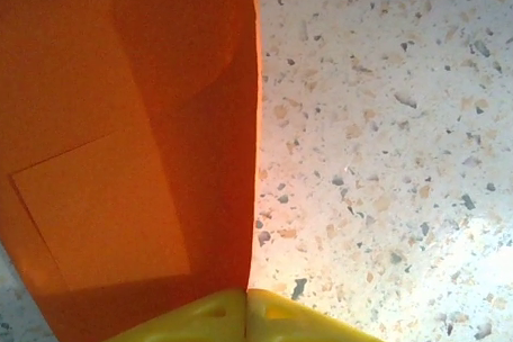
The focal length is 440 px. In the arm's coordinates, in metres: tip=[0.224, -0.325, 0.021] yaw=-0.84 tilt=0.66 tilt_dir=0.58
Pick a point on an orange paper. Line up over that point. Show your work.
Orange paper: at (106, 89)
Where the gripper would land: (241, 310)
Error right in the picture ~ -0.033 m
Error up in the picture ~ 0.051 m
Picture right, in the arm's axes = (cos(yaw), sin(yaw)) = (cos(-0.84), sin(-0.84)) = (0.667, -0.745)
Picture up, in the arm's axes = (-sin(yaw), cos(yaw)) = (0.745, 0.667)
Move = error right * picture right + error up * picture up = -0.033 * (0.667, -0.745) + 0.051 * (0.745, 0.667) = (0.016, 0.059) m
New position = tip + move = (0.224, -0.325) + (0.016, 0.059) = (0.240, -0.266) m
Length of the move = sqrt(0.016**2 + 0.059**2) = 0.061 m
Lined up before moving (within 0.02 m)? 0.061 >= 0.02, so no
